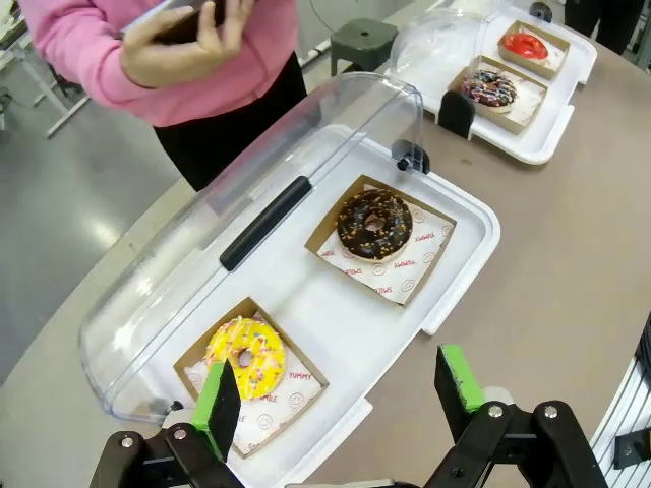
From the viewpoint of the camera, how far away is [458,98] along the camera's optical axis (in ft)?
1.547

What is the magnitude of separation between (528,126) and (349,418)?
0.500 m

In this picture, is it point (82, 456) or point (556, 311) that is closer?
point (556, 311)

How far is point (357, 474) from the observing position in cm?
35.4

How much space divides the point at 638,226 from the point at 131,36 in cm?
69.9

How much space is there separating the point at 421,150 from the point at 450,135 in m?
0.136

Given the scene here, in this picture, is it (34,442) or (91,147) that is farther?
(91,147)

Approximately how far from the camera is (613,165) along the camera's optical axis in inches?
18.24

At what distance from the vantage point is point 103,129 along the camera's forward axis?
216.7 cm

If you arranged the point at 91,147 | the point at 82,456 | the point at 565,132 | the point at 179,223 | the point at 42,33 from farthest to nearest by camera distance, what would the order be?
the point at 91,147 > the point at 82,456 > the point at 565,132 > the point at 42,33 > the point at 179,223

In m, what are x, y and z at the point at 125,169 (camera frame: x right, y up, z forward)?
(-1.180, 0.471, 1.932)

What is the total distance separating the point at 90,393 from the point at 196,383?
139.3 centimetres

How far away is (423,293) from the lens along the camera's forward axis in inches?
16.80

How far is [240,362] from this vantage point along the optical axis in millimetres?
415

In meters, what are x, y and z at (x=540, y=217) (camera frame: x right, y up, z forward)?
(0.298, 0.044, 0.448)

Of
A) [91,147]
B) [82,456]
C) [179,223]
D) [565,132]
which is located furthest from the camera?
[91,147]

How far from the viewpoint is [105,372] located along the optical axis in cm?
25.2

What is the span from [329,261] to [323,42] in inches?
82.74

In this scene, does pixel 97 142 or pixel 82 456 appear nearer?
pixel 82 456

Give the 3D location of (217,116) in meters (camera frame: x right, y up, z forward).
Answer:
(-0.214, 0.264, 0.682)

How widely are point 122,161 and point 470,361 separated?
87.02 inches

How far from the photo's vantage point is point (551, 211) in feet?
1.474

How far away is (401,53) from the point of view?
0.516 m
